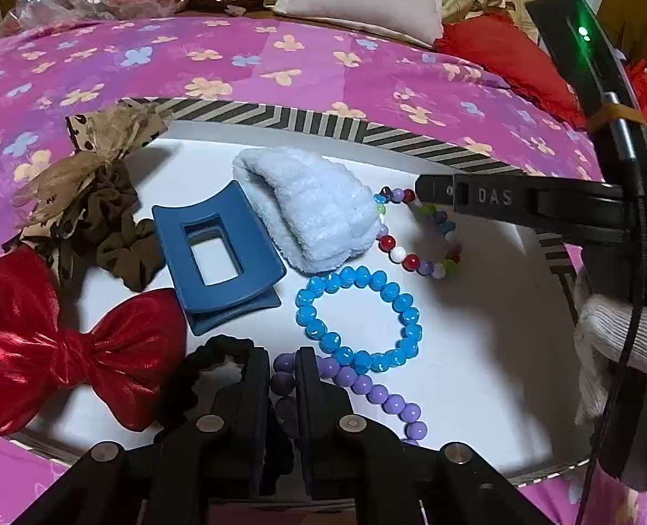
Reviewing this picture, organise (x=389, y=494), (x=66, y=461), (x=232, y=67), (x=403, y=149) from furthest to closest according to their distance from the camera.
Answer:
(x=232, y=67), (x=403, y=149), (x=66, y=461), (x=389, y=494)

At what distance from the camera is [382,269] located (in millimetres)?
198

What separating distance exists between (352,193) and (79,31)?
62.7 centimetres

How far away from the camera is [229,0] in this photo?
566mm

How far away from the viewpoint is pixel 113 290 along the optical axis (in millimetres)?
153

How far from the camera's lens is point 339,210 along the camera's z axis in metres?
0.172

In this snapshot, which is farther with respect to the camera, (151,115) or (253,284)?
(151,115)

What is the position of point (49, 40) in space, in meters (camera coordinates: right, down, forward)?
(-0.467, -0.406, 0.358)

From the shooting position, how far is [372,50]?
428 millimetres

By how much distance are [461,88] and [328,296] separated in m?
0.423

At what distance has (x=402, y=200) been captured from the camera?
0.772ft

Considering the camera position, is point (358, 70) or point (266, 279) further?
point (358, 70)

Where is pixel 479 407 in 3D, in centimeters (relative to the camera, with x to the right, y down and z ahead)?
(8.7, 7.7, 16.1)

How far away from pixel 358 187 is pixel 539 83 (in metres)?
0.645

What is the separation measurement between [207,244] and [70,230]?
0.253 feet

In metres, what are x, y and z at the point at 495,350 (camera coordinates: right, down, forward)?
(0.105, 0.052, 0.184)

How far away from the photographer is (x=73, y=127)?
157 millimetres

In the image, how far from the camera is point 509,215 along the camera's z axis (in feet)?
0.368

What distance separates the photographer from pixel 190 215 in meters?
0.162

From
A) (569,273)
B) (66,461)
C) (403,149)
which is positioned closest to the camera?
(66,461)

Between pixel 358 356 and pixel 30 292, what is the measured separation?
15.3 cm

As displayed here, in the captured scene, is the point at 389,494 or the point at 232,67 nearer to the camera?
the point at 389,494

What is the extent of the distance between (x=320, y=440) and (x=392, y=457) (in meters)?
0.018
